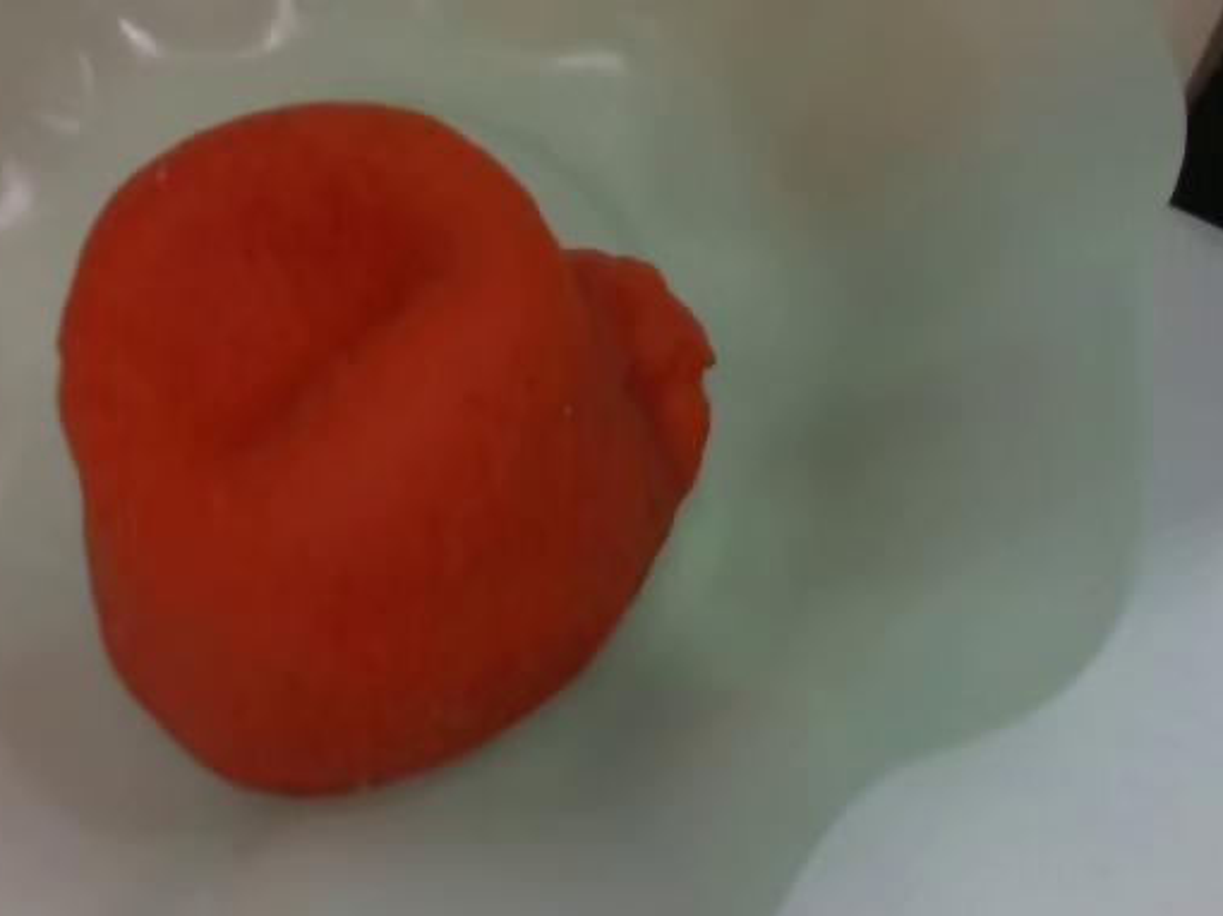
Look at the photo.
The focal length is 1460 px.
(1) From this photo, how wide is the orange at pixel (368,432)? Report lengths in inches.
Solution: 2.8 inches
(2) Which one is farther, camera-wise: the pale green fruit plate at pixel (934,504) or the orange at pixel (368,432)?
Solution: the pale green fruit plate
